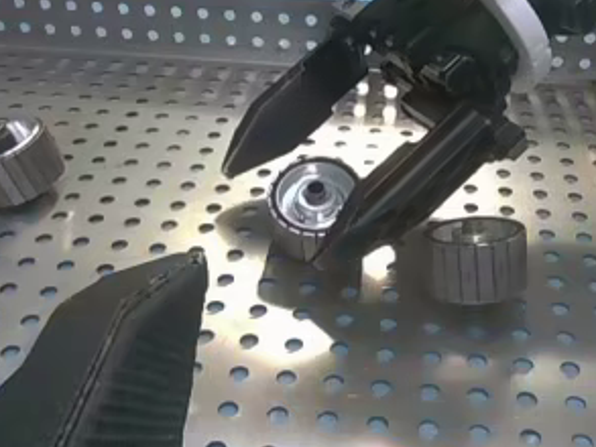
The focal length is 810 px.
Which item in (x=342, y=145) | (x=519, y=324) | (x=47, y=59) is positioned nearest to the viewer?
(x=519, y=324)

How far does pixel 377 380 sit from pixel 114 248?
117 millimetres

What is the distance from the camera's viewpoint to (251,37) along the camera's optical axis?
0.427m

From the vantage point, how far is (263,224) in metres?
0.311

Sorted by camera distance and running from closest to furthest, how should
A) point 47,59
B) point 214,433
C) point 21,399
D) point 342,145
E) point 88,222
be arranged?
1. point 21,399
2. point 214,433
3. point 88,222
4. point 342,145
5. point 47,59

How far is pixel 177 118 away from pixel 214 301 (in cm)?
13.4

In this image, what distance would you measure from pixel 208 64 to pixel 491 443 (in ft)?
0.902

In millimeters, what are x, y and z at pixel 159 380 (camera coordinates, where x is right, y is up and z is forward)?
(-15, -17, 87)

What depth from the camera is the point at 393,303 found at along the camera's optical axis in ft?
0.884

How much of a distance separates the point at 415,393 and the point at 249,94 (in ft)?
0.686

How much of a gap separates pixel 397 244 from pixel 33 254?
0.437ft

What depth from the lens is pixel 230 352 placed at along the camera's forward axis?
25.4 centimetres

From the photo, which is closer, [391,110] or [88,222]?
[88,222]

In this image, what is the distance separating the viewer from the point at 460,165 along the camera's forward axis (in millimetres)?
263

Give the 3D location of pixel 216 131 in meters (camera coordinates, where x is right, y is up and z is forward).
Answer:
(-0.037, 0.042, 0.371)

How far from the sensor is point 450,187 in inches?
10.48

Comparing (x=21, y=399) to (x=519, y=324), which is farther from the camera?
(x=519, y=324)

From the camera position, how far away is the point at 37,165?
317 millimetres

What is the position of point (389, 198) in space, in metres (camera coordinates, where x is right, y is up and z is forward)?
(0.031, 0.008, 0.264)

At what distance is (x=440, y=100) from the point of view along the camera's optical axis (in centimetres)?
28.3

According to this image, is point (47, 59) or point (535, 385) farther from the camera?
point (47, 59)

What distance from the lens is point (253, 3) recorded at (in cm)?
42.0

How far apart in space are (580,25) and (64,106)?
0.798 ft
